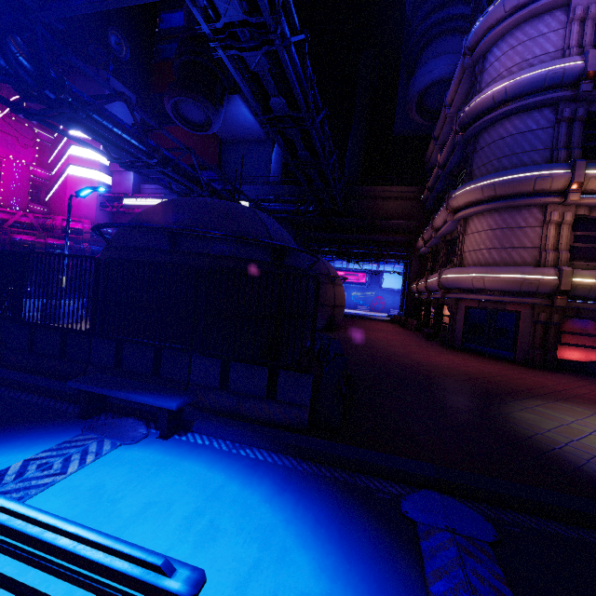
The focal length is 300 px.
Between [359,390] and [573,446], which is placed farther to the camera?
[359,390]

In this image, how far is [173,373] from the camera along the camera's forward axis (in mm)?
6141

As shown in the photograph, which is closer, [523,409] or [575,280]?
[523,409]

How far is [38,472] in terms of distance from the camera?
3.73 m

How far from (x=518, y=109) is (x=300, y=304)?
1517 centimetres

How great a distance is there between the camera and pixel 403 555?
3.07m

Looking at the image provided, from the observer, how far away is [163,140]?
47.1 m

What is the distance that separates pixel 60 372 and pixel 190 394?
3.94 m

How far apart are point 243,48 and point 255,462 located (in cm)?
1300

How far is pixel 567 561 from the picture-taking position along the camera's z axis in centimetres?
321

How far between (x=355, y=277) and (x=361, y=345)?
1551 inches

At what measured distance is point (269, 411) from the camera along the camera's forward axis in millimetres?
5539

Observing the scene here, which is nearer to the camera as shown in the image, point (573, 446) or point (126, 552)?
point (126, 552)

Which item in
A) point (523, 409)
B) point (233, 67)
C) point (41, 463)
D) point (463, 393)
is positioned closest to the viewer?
point (41, 463)

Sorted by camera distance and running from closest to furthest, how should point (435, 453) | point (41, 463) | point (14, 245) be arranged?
point (41, 463), point (435, 453), point (14, 245)

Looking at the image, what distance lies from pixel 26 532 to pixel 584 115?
21.0 meters

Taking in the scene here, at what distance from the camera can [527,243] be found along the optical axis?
1445 centimetres

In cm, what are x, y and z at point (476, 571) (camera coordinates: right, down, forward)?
(176, 270, 294)

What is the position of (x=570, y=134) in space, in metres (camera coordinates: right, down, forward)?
(12.63, -7.58, 13.82)

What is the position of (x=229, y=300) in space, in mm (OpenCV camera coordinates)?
(-1785, 61, 7773)

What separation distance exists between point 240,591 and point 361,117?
44508 mm

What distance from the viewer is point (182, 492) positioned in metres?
3.68

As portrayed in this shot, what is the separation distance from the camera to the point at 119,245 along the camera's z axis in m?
8.26
